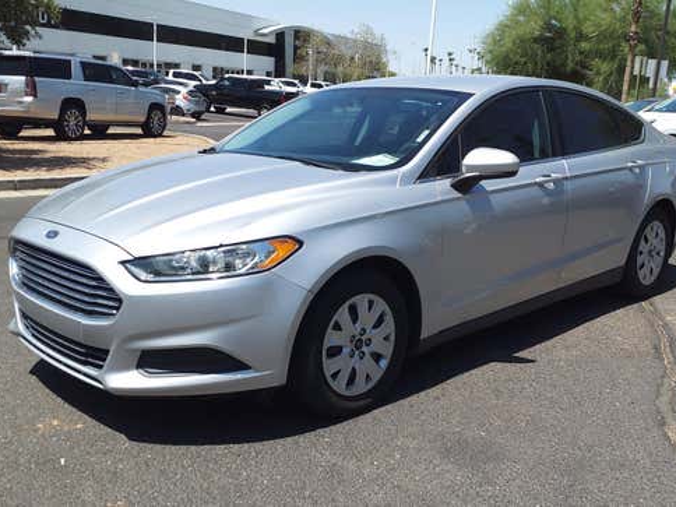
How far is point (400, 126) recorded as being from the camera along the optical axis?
13.7 feet

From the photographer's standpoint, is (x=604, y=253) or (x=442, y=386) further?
(x=604, y=253)

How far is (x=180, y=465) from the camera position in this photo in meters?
3.16

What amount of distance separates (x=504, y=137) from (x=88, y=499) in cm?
296

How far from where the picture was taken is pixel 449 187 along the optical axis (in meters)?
3.92

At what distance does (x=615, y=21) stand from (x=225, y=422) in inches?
1807

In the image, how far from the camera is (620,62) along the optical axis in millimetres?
43716

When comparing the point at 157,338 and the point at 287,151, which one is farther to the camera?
the point at 287,151

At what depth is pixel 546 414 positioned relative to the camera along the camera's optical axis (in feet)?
12.2

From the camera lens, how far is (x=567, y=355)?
455 centimetres

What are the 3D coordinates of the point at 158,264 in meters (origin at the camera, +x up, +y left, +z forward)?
(-0.05, 0.74, 3.11)

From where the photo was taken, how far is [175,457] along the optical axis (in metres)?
3.23

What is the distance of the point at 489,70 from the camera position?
51115 mm

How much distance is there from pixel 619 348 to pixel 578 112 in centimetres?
160

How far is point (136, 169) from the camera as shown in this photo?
424cm

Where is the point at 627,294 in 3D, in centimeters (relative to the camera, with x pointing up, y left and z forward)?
(-31, -221, 567)

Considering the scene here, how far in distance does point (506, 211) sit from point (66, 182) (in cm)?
829

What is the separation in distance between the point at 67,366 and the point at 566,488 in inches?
87.8

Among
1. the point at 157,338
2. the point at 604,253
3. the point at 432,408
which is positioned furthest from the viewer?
the point at 604,253

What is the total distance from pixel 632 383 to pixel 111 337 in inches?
110

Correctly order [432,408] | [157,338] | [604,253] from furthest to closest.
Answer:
[604,253] → [432,408] → [157,338]

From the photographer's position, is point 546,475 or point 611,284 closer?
point 546,475

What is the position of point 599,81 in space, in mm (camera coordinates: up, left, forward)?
(10255, -15637, 44365)
